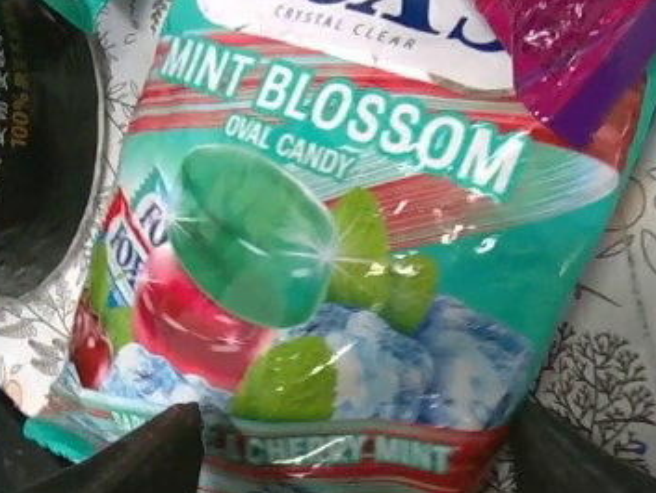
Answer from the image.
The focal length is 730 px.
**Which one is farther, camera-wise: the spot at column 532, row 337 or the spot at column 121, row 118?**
The spot at column 121, row 118.

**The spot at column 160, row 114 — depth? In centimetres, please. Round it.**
18cm.

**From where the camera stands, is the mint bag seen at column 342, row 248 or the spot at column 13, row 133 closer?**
The mint bag seen at column 342, row 248.

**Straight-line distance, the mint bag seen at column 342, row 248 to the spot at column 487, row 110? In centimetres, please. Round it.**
4cm.

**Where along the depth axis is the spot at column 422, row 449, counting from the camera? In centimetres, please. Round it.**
13cm.

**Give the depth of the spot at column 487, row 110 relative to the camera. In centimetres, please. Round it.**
13cm.

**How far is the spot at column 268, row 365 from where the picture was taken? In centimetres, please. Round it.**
14cm.

